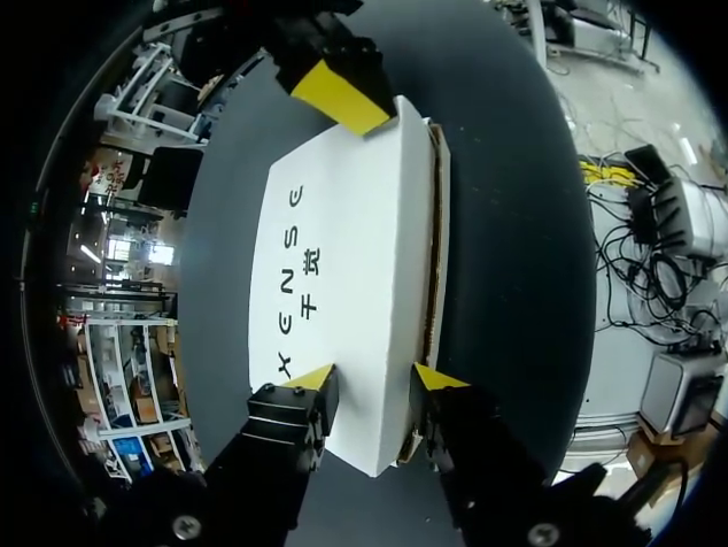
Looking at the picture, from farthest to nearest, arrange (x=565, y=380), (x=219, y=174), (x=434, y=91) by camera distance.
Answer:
(x=219, y=174) → (x=434, y=91) → (x=565, y=380)

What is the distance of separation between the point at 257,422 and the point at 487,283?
137 mm

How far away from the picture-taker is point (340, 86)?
3.02 inches

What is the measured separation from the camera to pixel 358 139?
4.75 inches

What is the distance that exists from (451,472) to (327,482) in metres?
0.223

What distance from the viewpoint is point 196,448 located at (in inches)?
63.80

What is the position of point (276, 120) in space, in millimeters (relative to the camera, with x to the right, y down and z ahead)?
(-135, -233, 296)

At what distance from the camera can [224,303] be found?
0.309 m

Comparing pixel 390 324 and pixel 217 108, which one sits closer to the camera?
pixel 390 324

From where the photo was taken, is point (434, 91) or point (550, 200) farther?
point (434, 91)

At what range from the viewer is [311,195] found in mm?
142

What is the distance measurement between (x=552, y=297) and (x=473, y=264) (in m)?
0.054

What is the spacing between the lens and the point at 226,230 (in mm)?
326

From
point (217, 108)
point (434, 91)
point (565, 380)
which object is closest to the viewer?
point (565, 380)

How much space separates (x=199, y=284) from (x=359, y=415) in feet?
1.363

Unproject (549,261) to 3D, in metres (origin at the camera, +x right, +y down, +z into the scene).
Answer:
(0.108, -0.008, 0.111)

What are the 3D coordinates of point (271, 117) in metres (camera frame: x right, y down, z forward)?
(-0.149, -0.248, 0.307)

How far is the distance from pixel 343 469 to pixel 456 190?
0.844 feet

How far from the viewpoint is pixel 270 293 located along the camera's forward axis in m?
0.162

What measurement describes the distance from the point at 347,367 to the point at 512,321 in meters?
0.098

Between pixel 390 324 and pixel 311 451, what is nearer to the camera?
pixel 311 451

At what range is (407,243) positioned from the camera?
0.107 meters

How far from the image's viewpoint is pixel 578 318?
98 millimetres
